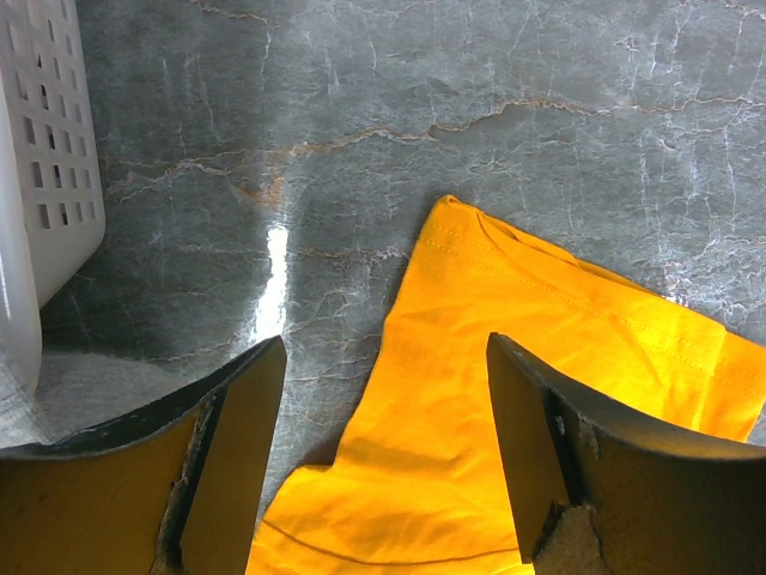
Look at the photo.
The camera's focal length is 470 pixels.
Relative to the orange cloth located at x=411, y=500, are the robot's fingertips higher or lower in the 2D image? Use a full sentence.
The robot's fingertips are higher in the 2D image.
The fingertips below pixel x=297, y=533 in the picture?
No.
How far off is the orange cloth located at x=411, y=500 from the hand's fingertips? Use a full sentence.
From the end effector fingertips to the orange cloth it is 3.7 inches.
